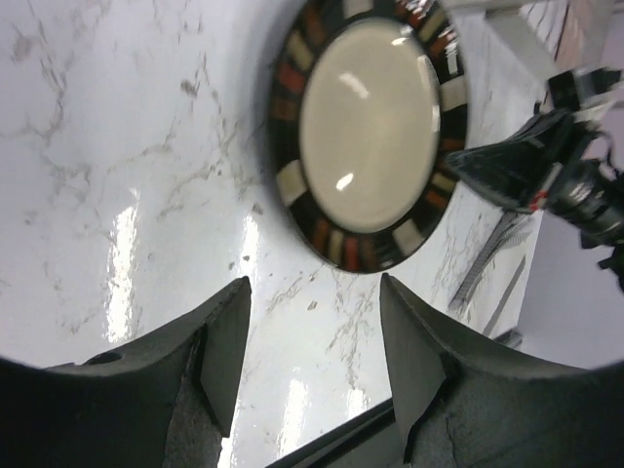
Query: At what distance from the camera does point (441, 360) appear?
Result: Estimated at 7.4 centimetres.
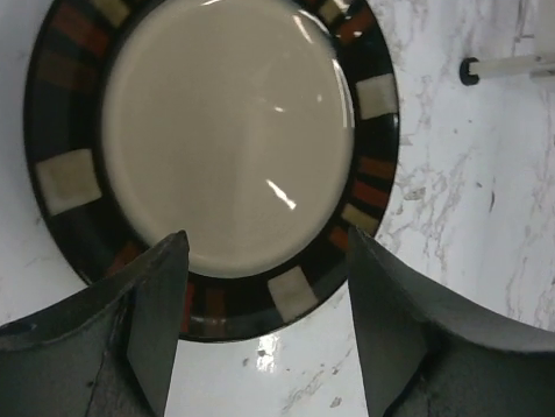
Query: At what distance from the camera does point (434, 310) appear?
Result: Estimated at 8.5 centimetres.
